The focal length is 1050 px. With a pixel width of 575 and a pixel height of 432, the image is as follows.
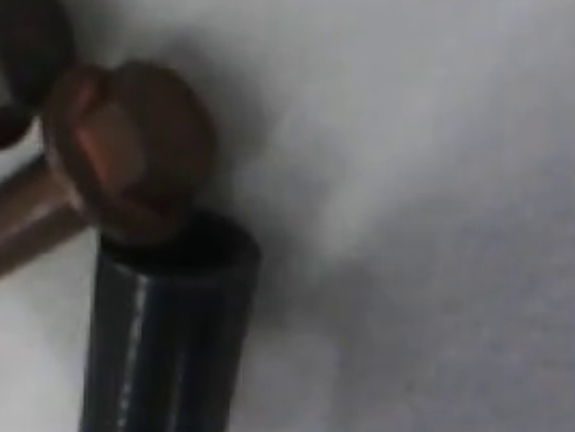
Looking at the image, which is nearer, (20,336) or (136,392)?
(136,392)

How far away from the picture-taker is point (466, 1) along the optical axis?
0.106m

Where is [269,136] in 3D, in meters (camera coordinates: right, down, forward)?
(-0.002, -0.009, 0.117)

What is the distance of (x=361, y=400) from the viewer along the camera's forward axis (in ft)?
0.414

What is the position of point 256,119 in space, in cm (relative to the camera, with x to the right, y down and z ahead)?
(-0.3, -1.1, 11.6)

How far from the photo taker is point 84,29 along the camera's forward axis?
0.117 meters

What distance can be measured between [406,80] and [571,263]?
26mm

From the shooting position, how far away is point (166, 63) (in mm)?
117

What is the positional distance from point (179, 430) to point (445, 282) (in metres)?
0.033

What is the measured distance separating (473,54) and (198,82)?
0.029 meters

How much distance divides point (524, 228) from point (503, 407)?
2.2cm

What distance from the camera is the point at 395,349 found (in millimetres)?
122

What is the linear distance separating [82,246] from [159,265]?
0.078 ft

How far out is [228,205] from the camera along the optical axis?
0.397 ft

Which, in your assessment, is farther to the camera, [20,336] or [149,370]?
[20,336]

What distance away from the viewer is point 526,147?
0.110 meters

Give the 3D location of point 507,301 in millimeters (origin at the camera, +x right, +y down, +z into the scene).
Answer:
(24, 9, 117)

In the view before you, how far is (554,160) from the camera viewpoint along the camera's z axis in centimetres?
11.0

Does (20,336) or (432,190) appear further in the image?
(20,336)

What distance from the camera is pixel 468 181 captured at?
11.3 cm
